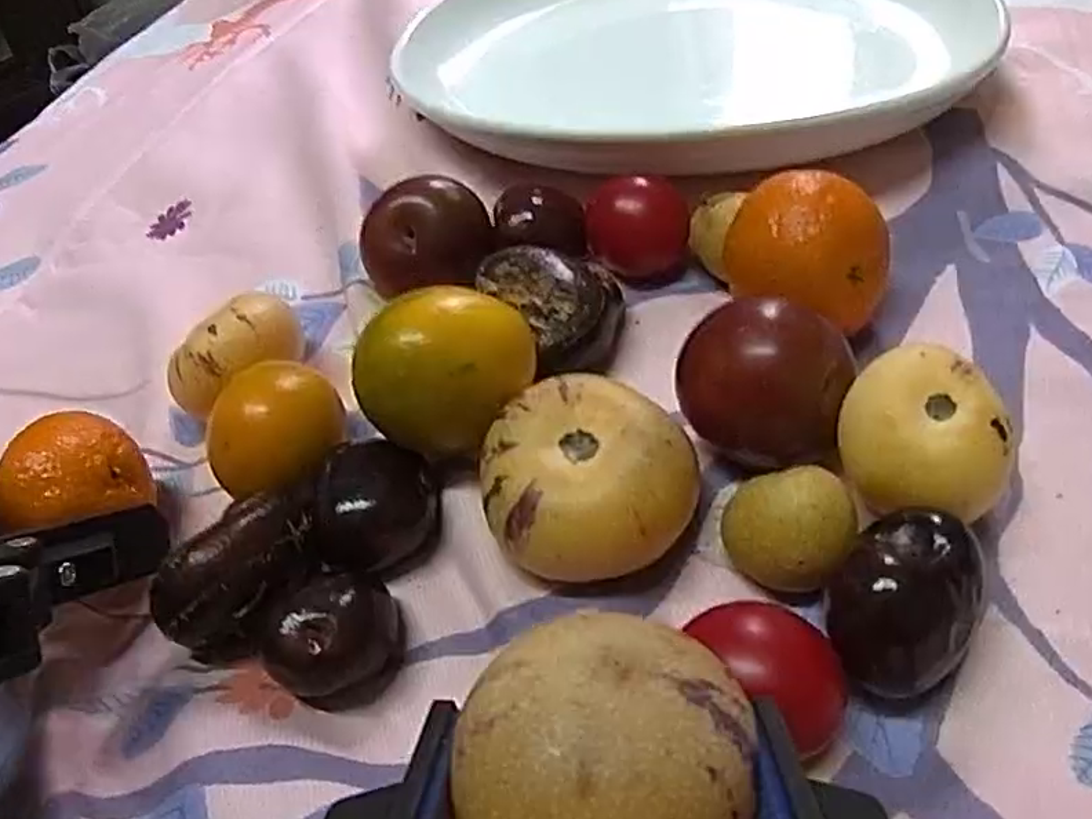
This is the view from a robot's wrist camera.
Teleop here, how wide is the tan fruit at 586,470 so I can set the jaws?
Something like 44 mm.

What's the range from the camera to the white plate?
329 mm, roughly.

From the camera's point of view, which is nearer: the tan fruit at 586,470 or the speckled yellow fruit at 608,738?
The speckled yellow fruit, it seems.

